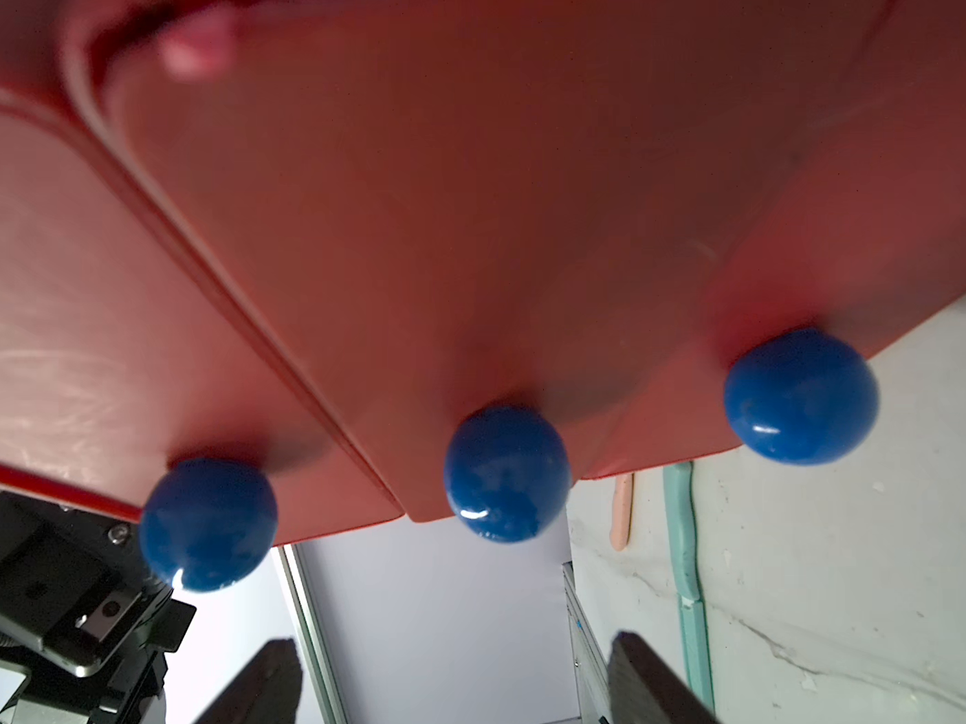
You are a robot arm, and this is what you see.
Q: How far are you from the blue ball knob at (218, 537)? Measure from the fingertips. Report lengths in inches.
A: 2.2 inches.
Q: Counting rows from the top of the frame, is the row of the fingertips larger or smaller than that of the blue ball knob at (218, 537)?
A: Larger.
